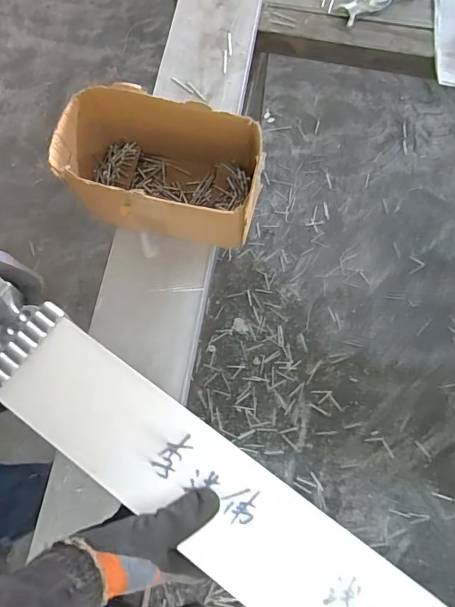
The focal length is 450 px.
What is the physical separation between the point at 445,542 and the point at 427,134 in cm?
109.7

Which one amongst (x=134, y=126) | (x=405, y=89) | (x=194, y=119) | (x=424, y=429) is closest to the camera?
(x=194, y=119)

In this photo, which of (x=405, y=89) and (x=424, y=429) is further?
(x=405, y=89)

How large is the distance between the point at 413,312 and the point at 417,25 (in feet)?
2.445

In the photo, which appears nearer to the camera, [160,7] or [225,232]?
[225,232]

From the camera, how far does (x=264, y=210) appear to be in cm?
134.7

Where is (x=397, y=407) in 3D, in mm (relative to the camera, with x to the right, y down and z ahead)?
(433, 256, 1239)

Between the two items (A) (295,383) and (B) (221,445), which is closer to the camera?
(B) (221,445)

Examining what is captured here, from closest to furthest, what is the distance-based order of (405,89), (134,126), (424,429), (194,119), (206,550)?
(206,550) → (194,119) → (134,126) → (424,429) → (405,89)

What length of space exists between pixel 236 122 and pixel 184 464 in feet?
1.265

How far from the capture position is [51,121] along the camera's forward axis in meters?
1.388

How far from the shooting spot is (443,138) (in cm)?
138.4

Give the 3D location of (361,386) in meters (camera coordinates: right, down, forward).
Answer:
(0.346, 0.206, 1.247)

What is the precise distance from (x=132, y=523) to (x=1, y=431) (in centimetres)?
104.0

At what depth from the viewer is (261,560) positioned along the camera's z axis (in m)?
0.451

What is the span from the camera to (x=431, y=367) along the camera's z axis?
1254 millimetres

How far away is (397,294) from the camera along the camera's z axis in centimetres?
129.9

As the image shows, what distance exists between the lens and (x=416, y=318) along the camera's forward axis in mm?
1285

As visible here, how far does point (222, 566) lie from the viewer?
1.461 ft

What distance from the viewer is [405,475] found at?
120.6 cm

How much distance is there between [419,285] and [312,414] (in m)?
0.464

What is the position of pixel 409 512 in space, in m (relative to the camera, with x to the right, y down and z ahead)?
(0.428, 0.482, 1.186)

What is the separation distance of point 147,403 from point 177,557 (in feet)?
0.445
